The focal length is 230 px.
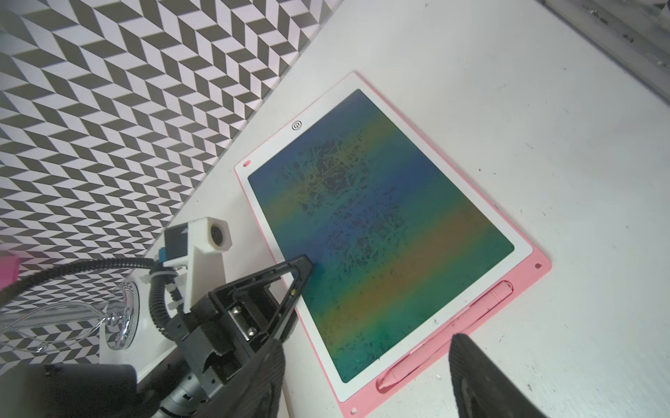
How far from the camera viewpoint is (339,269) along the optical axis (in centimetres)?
24.7

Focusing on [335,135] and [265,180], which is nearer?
[335,135]

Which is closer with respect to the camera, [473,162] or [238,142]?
[473,162]

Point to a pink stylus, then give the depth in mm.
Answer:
[471, 316], 191 mm

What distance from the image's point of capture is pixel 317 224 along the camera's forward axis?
0.27m

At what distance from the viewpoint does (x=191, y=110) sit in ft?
1.26

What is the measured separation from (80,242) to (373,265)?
64.1 cm

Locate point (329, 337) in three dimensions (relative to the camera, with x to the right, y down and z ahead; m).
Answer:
(-0.012, 0.120, 0.243)

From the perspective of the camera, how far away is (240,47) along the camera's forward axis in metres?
0.34

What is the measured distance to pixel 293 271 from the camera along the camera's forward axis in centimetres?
22.5

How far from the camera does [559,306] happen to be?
0.549 ft

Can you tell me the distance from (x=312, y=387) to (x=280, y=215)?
0.18 m

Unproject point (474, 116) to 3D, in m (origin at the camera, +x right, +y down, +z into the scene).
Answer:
(0.122, -0.084, 0.217)

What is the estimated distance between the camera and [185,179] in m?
0.47

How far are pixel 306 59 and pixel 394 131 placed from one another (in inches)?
7.96

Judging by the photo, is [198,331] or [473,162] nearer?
[198,331]

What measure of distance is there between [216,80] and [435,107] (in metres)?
0.33

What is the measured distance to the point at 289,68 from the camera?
14.87 inches
